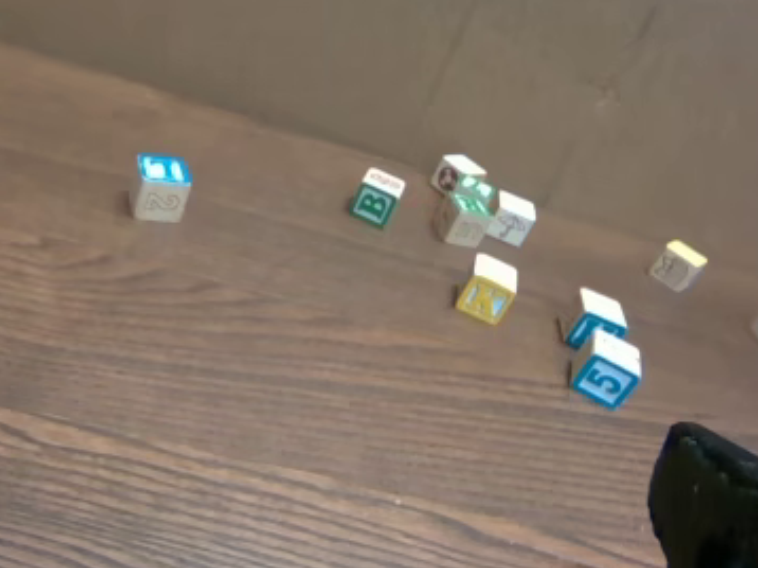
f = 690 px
> For the yellow cube at x=490, y=289, what's the left/right correction for the gripper?
A: 133 mm right
B: 133 mm left
A
> How far in front of the end effector tip, along its axis, is the yellow cube at x=490, y=289?
A: 309 mm
B: 213 mm
A
